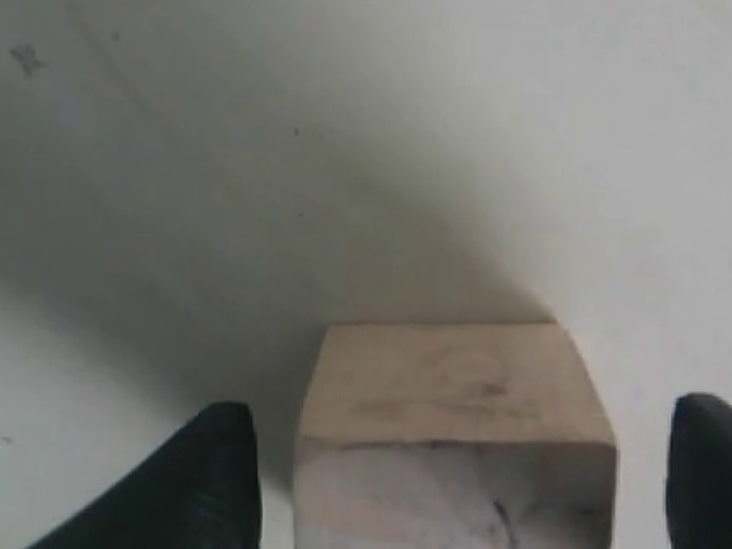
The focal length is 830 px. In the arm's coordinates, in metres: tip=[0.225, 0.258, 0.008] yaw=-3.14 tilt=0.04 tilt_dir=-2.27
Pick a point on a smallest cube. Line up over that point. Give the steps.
Smallest cube: pixel (456, 465)
Going straight down, the gripper lands at: (464, 464)
Offset right in the picture ≈ -0.002 m
Offset up in the picture ≈ 0.010 m
Picture right, in the arm's axes = (cos(yaw), sin(yaw)) = (cos(-3.14), sin(-3.14)) = (-1.000, -0.002)
Picture up, in the arm's axes = (-sin(yaw), cos(yaw)) = (0.002, -1.000)
Move = offset right * picture right + offset up * picture up = -0.002 * (-1.000, -0.002) + 0.010 * (0.002, -1.000) = (0.002, -0.010) m
Target = tip + move = (0.225, 0.258) + (0.002, -0.010) = (0.227, 0.248) m
Length of the move = sqrt(0.002^2 + (-0.010)^2) = 0.010 m
Lined up before moving (within 0.02 m)? 0.010 < 0.02, so yes
